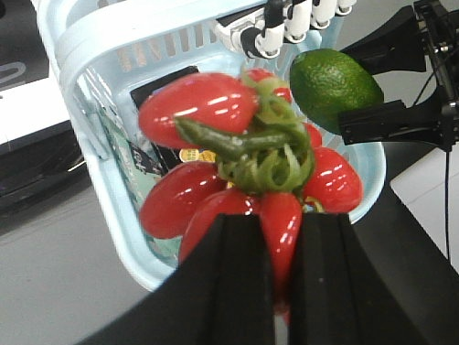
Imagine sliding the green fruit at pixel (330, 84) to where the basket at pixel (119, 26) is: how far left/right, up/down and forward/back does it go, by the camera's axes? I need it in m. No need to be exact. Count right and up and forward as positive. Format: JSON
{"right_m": -0.14, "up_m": 0.03, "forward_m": -0.05}
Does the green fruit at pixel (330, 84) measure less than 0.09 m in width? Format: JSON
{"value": true}
